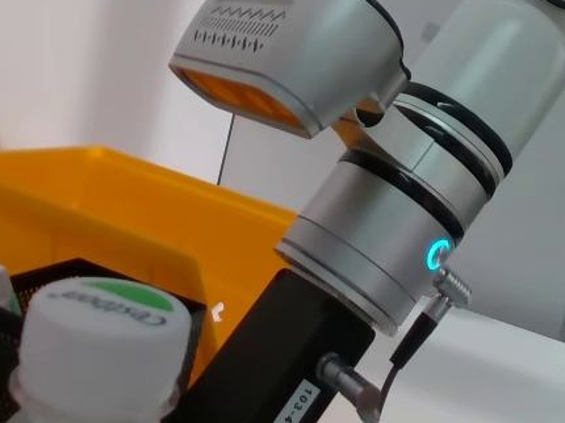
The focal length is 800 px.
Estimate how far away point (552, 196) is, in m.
0.829
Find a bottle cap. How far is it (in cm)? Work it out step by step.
Position in the image: (103, 343)
Endpoints: (23, 336), (181, 361)
Size in the image = sqrt((181 - 23)**2 + (361 - 336)**2) = 160 px
Actual size ~ 3.1 cm
Depth = focal length * actual size / size in the image = 800 * 3.1 / 160 = 15.5 cm
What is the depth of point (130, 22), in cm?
65.6
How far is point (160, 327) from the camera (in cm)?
16.4
